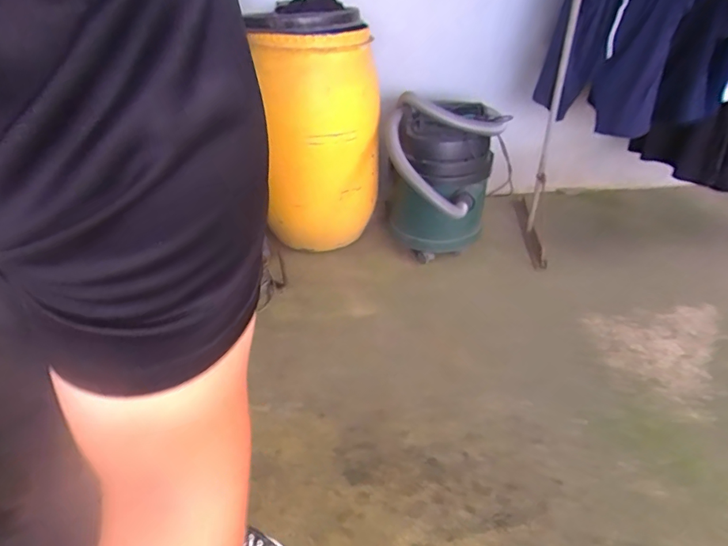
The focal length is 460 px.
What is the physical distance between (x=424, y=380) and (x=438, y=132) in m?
0.822

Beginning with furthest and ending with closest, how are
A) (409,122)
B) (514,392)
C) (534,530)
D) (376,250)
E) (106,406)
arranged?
(376,250) > (409,122) > (514,392) > (534,530) > (106,406)

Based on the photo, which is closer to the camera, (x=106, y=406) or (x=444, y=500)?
(x=106, y=406)

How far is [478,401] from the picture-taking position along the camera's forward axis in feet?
4.113

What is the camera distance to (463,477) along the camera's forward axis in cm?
103.1

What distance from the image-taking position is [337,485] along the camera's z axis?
101.6cm

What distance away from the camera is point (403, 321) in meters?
1.521

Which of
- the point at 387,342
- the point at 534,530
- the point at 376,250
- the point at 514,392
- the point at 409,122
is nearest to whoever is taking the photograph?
the point at 534,530

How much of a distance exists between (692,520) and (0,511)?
1211 mm

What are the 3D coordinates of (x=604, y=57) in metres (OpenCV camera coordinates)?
(0.881, -0.788, 1.689)

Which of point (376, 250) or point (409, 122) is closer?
point (409, 122)

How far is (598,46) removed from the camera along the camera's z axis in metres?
1.798

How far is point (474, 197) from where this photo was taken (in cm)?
154.9

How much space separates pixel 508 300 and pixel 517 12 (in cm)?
106.5

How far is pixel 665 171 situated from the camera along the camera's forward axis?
1797mm

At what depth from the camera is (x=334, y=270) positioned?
65.99 inches

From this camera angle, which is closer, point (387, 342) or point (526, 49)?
point (387, 342)

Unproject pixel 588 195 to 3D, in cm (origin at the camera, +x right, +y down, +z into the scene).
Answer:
(121.2, -41.7, 247.7)

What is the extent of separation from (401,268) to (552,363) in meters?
0.613

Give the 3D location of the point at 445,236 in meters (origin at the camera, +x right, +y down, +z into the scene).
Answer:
(0.302, -0.135, 1.700)

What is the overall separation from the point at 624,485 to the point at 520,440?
0.228m

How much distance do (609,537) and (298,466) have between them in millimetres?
664

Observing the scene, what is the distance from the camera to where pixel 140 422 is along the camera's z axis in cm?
25.3
